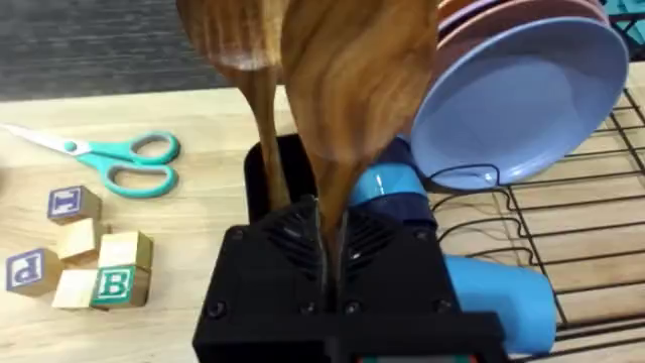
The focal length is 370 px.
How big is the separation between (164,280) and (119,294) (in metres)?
0.042

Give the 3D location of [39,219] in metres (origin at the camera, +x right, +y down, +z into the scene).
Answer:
(-0.276, 0.041, 0.353)

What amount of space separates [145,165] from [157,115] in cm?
7.1

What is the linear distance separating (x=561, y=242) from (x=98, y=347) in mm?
436

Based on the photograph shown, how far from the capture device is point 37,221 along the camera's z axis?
352 millimetres

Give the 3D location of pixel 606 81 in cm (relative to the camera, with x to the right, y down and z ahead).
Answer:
(22.9, -7.8, 30.2)

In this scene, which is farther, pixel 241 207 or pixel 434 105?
pixel 241 207

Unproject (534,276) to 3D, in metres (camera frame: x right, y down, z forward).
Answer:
(0.138, 0.067, 0.244)

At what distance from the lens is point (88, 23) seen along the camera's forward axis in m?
1.651

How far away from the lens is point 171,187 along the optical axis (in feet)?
1.227

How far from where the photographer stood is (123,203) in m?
0.365

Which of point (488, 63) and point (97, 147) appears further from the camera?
point (97, 147)

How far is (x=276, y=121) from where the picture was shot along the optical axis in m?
0.418

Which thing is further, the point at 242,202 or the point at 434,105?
the point at 242,202

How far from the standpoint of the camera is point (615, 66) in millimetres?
288

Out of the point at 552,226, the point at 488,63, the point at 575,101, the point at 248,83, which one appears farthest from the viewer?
the point at 552,226

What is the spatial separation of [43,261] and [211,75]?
135.4cm

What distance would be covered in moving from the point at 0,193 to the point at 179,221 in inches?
7.15

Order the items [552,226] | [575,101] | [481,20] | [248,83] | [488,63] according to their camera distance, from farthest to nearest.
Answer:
[552,226]
[575,101]
[488,63]
[481,20]
[248,83]

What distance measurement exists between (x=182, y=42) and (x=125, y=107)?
4.465 ft

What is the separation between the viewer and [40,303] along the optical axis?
31.9 cm

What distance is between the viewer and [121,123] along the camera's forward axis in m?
0.409

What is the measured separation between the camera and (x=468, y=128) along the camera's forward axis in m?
0.335
